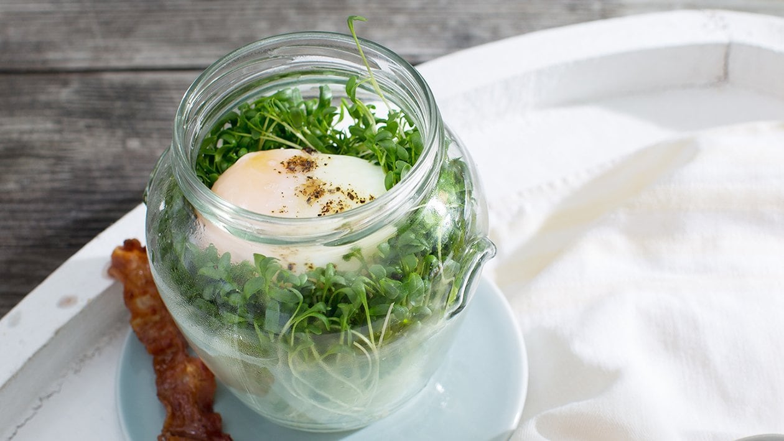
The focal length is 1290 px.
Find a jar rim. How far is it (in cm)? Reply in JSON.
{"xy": [306, 224], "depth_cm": 36.2}
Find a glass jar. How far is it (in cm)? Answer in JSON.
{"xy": [350, 255], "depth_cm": 37.9}
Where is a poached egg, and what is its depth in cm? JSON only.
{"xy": [297, 199], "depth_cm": 39.4}
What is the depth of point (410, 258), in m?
0.384
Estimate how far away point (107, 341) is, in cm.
47.1
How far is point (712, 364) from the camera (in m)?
0.445
